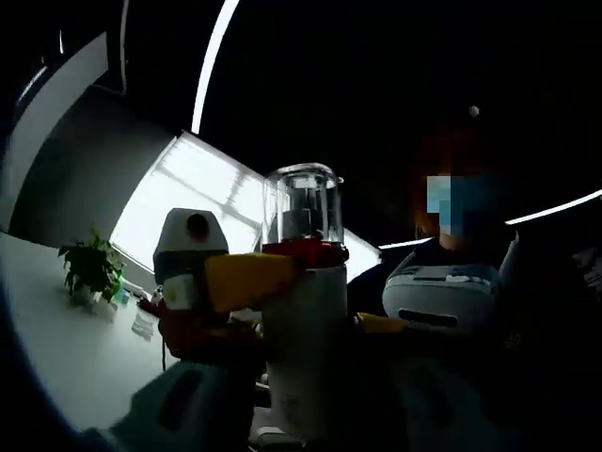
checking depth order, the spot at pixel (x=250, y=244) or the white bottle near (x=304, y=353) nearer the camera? The white bottle near (x=304, y=353).
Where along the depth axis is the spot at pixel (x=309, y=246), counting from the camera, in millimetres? 91 mm.
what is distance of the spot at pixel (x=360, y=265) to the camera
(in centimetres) 352.3 cm.
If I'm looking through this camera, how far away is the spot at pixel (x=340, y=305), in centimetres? 9.6 cm.
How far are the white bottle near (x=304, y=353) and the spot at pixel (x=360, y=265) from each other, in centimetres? 364.9 cm.
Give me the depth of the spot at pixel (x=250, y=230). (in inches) 99.9 in.
